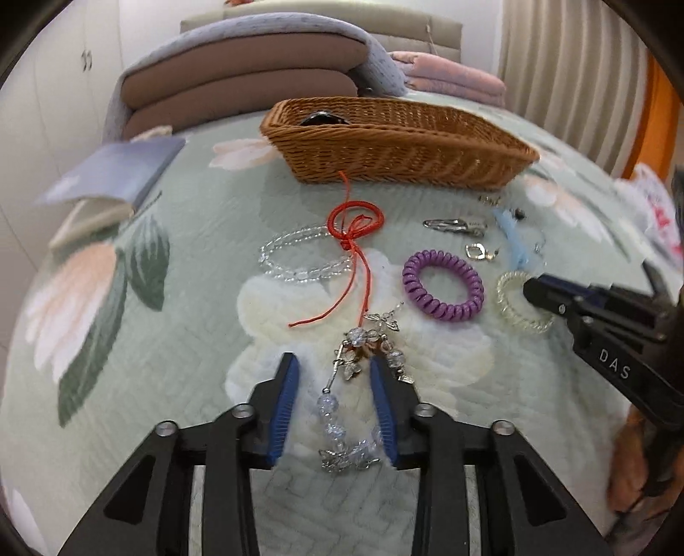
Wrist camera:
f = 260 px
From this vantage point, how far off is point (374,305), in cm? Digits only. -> 14.9
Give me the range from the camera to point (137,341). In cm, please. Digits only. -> 13.0
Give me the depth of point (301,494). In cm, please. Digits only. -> 8.7
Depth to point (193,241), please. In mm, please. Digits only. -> 187
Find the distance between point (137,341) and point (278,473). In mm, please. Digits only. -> 117
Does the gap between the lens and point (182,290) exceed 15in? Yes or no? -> no
